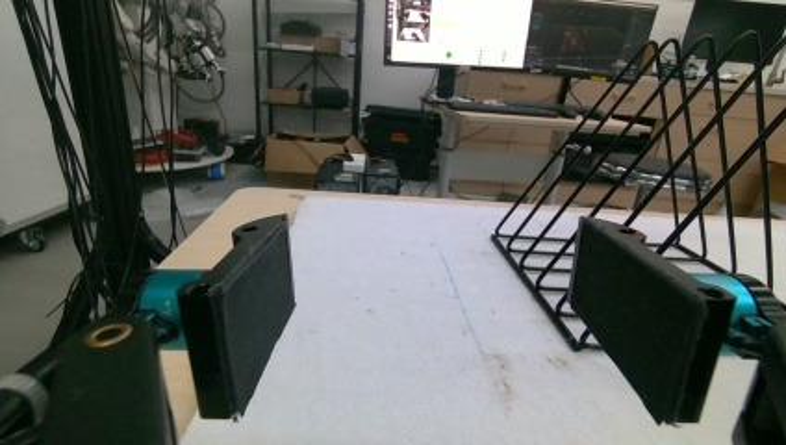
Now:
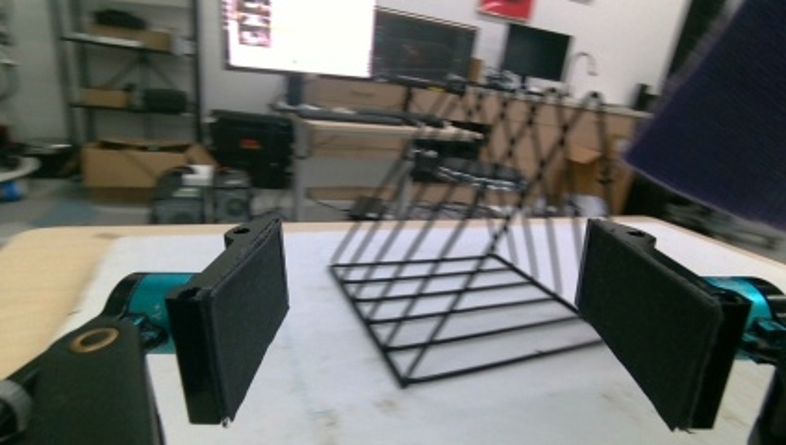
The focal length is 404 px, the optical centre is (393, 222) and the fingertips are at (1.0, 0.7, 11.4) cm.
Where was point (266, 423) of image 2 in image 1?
[443, 354]
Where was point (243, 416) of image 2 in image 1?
[421, 344]
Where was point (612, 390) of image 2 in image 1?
out of view
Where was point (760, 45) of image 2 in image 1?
out of view
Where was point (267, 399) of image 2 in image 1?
[442, 335]
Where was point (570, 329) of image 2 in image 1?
out of view
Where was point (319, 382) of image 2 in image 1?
[490, 331]
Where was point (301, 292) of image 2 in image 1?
[465, 254]
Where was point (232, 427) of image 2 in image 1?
[413, 351]
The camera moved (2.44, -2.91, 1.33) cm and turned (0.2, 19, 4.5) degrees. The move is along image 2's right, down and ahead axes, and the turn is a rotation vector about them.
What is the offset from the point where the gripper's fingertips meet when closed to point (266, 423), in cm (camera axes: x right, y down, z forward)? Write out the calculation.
Match in image 1: (443, 354)
Lens distortion: small
Without the rotation = (443, 354) rotated by (-0.2, -19, -4.5) degrees = (318, 358)
Shift in y = 358 - 423 = -65 px
Pixels from centre = 358 - 222 = 136 px
Depth = (focal length * move down - pixels from centre * move ahead) / shift = (404 * (-2.91) - 136 * 1.33) / (-65) = (-1175.64 - 180.88) / (-65) = -1356.52 / (-65) = 20.9 cm
Right of the camera = (x - centre x) * depth / focal length = (266 - 393) * 20.9 / 404 = -6.6 cm
Down from the camera = (y - centre y) * depth / focal length = (423 - 222) * 20.9 / 404 = 10.4 cm
From the fingertips = (right, down, depth) - fingertips = (-6.6, 10.4, 20.9) - (1.0, 0.7, 11.4) = (-7.6, 9.7, 9.5) cm
If I closed now, would that point be between the fingertips? no
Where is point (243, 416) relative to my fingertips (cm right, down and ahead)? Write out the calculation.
Match in image 1: (421, 344)
Lens distortion: small
Without the rotation = (421, 344) rotated by (-0.2, -19, -4.5) degrees = (295, 352)
Shift in y = 352 - 416 = -64 px
Pixels from centre = 352 - 222 = 130 px
Depth = (focal length * move down - pixels from centre * move ahead) / shift = (404 * (-2.91) - 130 * 1.33) / (-64) = (-1175.64 - 172.9) / (-64) = -1348.54 / (-64) = 21.1 cm
Right of the camera = (x - centre x) * depth / focal length = (243 - 393) * 21.1 / 404 = -7.8 cm
Down from the camera = (y - centre y) * depth / focal length = (416 - 222) * 21.1 / 404 = 10.1 cm
From the fingertips = (right, down, depth) - fingertips = (-7.8, 10.1, 21.1) - (1.0, 0.7, 11.4) = (-8.8, 9.4, 9.7) cm
If I closed now, would that point be between the fingertips? no
